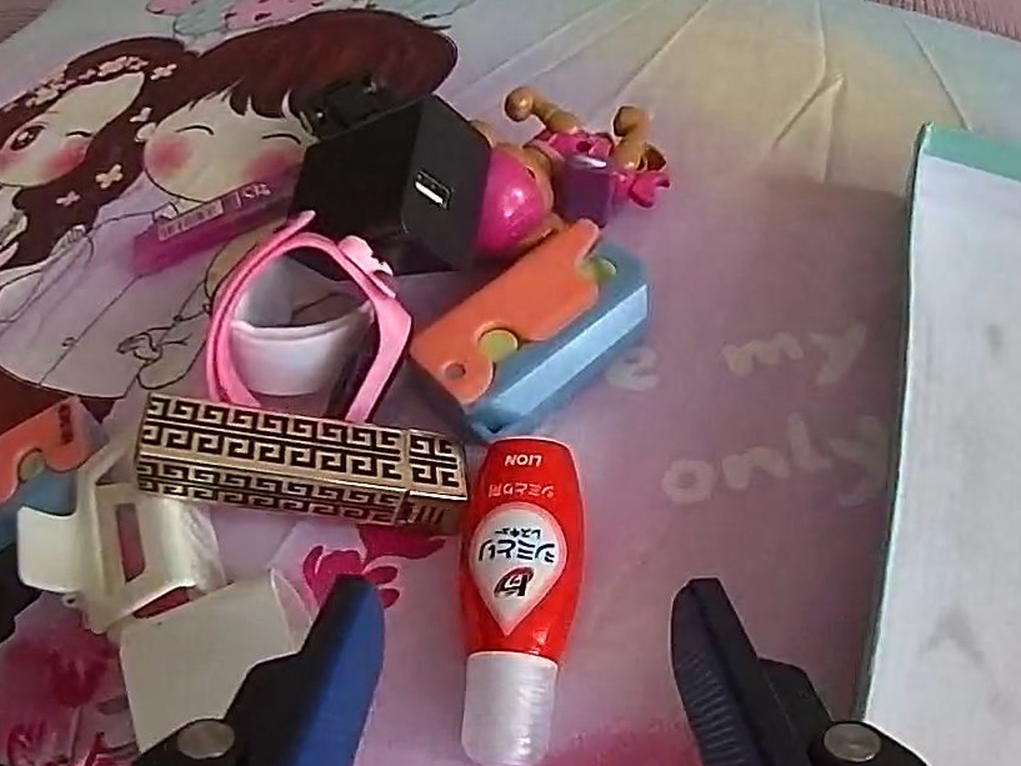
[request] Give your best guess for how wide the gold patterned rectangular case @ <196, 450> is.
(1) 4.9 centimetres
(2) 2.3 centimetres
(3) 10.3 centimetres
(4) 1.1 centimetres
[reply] 2
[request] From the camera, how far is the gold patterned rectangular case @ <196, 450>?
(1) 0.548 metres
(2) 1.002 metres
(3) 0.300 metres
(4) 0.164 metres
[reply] 4
